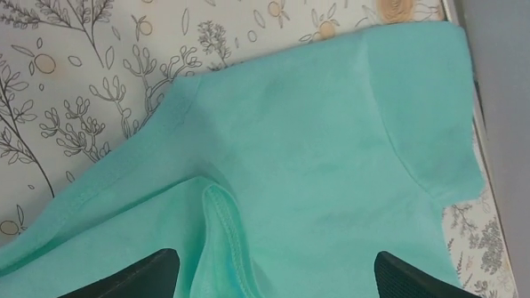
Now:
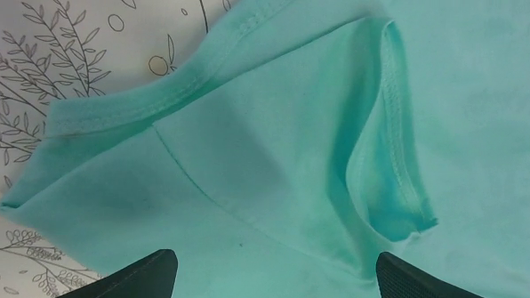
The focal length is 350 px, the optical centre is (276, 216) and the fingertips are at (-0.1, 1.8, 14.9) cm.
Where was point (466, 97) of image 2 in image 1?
[312, 222]
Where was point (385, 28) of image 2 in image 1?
[207, 190]
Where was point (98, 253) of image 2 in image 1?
out of view
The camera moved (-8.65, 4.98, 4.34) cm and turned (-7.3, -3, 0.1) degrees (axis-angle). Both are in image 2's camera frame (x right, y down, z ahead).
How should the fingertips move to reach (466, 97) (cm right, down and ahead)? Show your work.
Same point in image 1: (312, 222)
Lens distortion: small
Corrected for the turn = (312, 222) rotated by (7.3, 3, -0.1) degrees = (331, 177)
Shift in x = 331 - 466 = -135 px
Pixels from centre = 331 - 276 = 55 px
Depth = (focal length * move right - pixels from centre * move ahead) / shift = (350 * (-8.65) - 55 * 4.34) / (-135) = (-3027.5 - 238.7) / (-135) = -3266.2 / (-135) = 24.2 cm
Right of the camera ~ 13.3 cm
Down from the camera ~ -8.4 cm
Offset = (right, down, depth) - fingertips = (13.3, -8.4, 24.2) - (-0.1, 1.8, 14.9) = (13.4, -10.2, 9.3) cm
Between the fingers? no
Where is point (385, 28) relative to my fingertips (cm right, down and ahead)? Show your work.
Same point in image 1: (207, 190)
Lens distortion: small
Corrected for the turn = (207, 190) rotated by (7.3, 3, -0.1) degrees = (225, 145)
Shift in x = 225 - 385 = -160 px
Pixels from centre = 225 - 276 = -51 px
Depth = (focal length * move right - pixels from centre * move ahead) / shift = (350 * (-8.65) - (-51) * 4.34) / (-160) = (-3027.5 - (-221.34)) / (-160) = -2806.16 / (-160) = 17.5 cm
Right of the camera = (x - centre x) * depth / focal length = (385 - 276) * 17.5 / 350 = 5.5 cm
Down from the camera = (y - centre y) * depth / focal length = (28 - 216) * 17.5 / 350 = -9.4 cm
Offset = (right, down, depth) - fingertips = (5.5, -9.4, 17.5) - (-0.1, 1.8, 14.9) = (5.6, -11.2, 2.6) cm
Between the fingers? no
